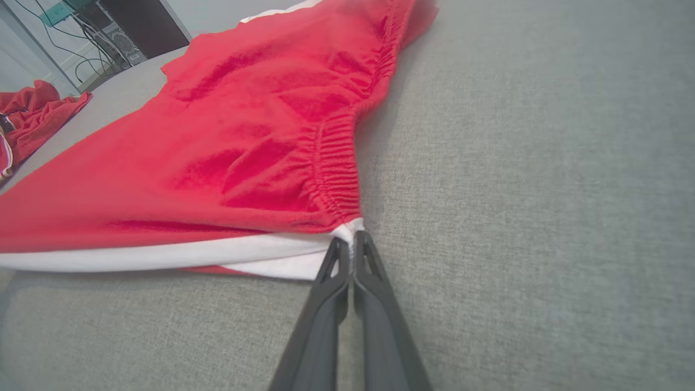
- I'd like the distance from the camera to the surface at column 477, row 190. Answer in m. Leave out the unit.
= 0.117
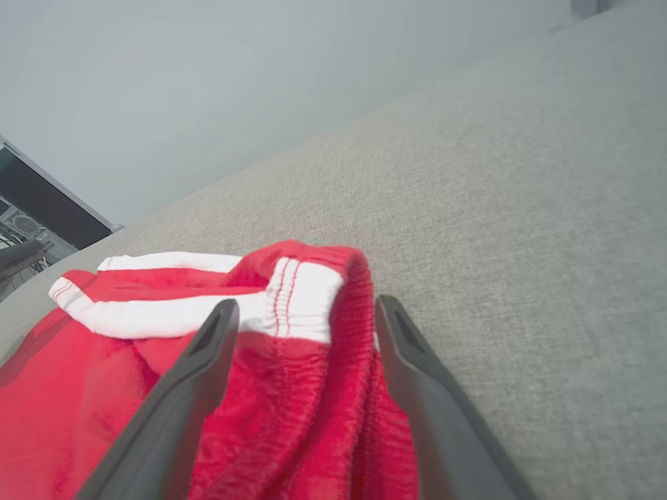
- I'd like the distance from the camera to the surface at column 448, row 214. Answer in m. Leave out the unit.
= 0.163
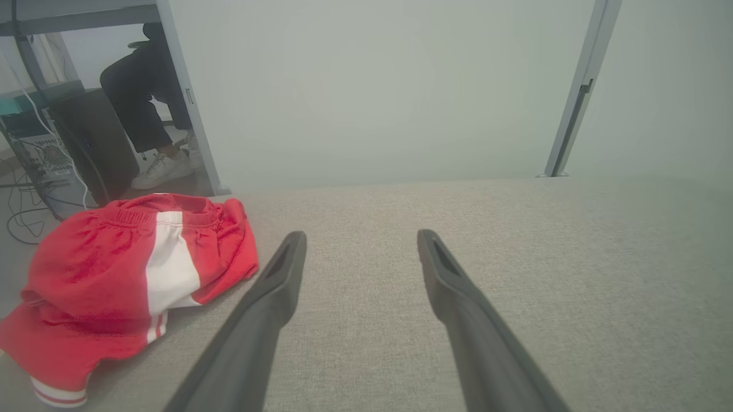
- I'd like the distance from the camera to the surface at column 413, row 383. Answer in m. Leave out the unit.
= 0.210
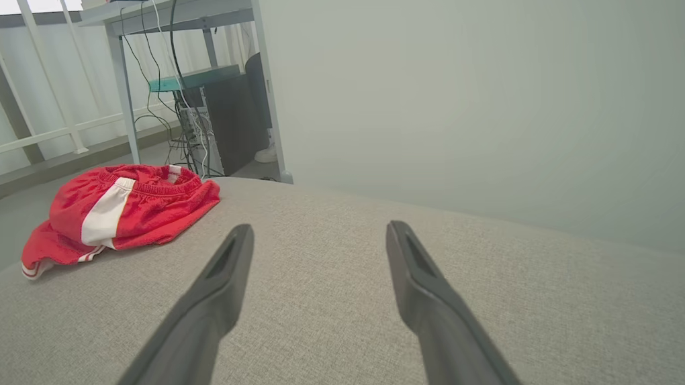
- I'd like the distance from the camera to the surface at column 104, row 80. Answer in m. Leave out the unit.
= 2.298
